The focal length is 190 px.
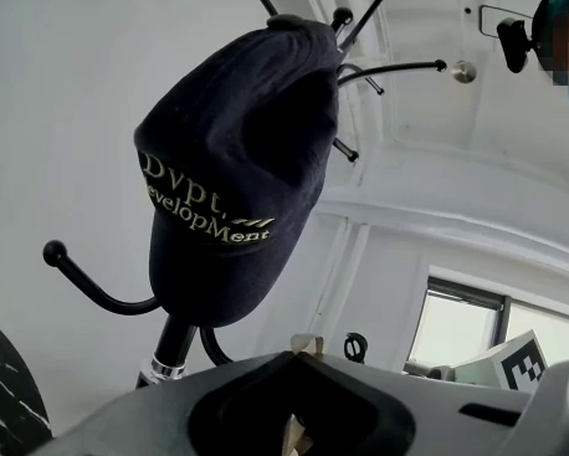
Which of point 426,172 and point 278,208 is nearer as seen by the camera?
point 278,208

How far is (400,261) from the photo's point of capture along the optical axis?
141.3 centimetres

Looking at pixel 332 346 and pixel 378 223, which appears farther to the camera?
pixel 378 223

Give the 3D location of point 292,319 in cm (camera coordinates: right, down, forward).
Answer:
(6.1, 73.3, 137.8)

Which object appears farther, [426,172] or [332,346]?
[426,172]

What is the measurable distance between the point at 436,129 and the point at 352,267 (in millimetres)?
1816

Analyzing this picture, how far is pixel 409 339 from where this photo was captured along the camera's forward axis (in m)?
1.11

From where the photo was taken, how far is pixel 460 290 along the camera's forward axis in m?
1.27

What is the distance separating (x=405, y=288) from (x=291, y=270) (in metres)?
0.98

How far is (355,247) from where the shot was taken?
150.9 centimetres

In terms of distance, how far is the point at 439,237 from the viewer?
50.61 inches

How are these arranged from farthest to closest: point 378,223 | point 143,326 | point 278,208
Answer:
point 378,223 → point 143,326 → point 278,208

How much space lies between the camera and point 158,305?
14.2 cm

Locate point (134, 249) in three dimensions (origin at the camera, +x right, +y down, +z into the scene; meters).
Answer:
(-0.553, 0.059, 0.593)

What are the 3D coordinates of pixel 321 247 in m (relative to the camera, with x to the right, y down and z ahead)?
(0.323, 0.171, 1.626)

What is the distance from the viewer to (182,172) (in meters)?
0.09

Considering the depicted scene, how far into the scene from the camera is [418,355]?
118.3cm

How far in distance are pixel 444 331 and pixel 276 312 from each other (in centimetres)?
155.0

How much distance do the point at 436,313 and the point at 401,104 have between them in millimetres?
2106

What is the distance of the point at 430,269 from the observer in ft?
4.37

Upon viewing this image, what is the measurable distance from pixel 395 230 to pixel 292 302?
112.2 cm

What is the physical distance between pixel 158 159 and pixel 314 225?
5.577 feet

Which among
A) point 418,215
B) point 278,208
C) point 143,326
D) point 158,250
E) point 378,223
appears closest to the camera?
point 278,208
